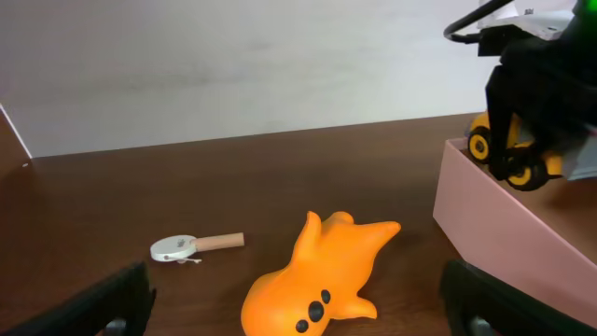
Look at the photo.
### If the gripper must avoid moving toward the tan wooden handle, should it shift left or right in the camera image?
right

### Measuring the tan wooden handle's sideways offset from the gripper along the camera's left-to-right axis, is it positive or negative?
negative

### Is the claim 'the tan wooden handle is nearer the camera than the orange toy' false?
yes

